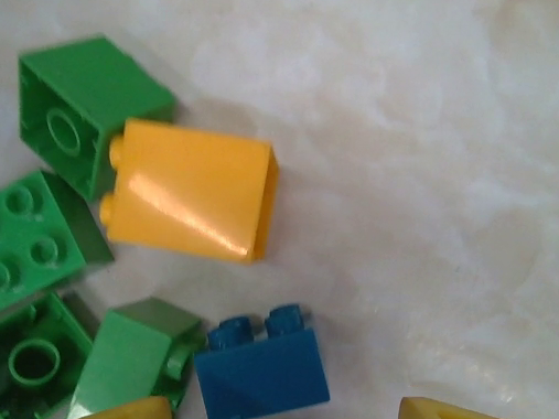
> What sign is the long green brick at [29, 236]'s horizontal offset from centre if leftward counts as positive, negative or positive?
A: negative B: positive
B
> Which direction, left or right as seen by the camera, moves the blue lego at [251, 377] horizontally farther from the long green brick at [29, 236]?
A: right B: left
A
